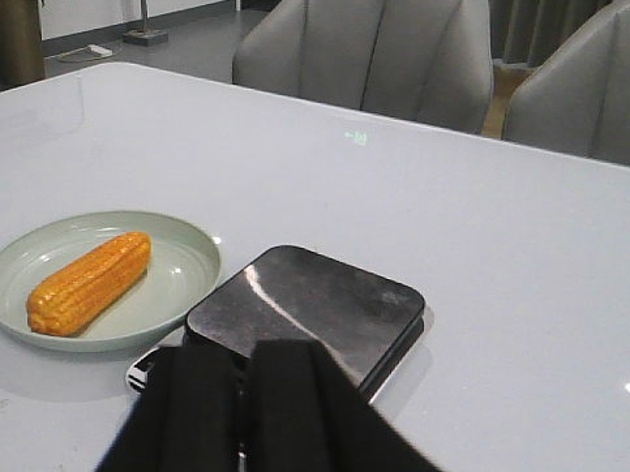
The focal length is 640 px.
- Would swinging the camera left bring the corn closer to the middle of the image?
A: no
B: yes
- B
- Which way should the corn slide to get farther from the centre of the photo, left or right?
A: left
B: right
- A
